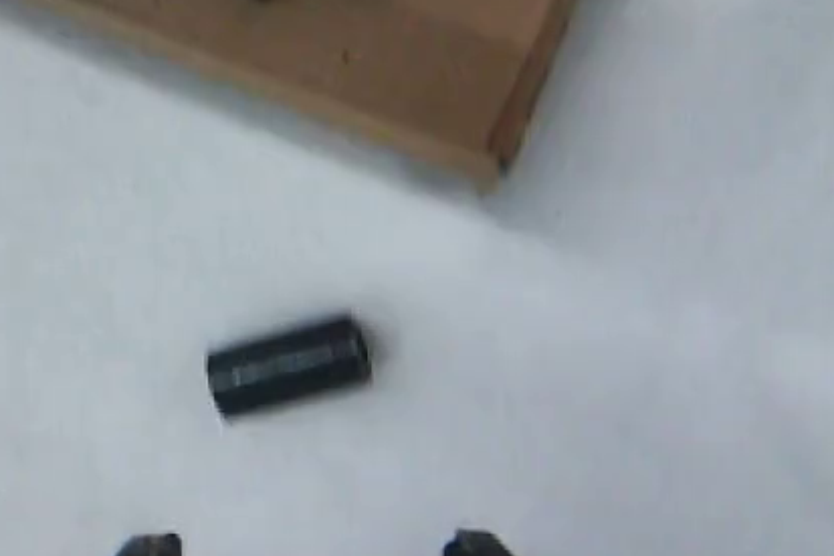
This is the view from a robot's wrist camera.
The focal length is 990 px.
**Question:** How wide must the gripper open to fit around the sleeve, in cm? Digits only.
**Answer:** 1.7

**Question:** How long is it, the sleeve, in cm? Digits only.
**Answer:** 3.7

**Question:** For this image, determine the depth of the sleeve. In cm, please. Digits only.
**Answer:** 22.4

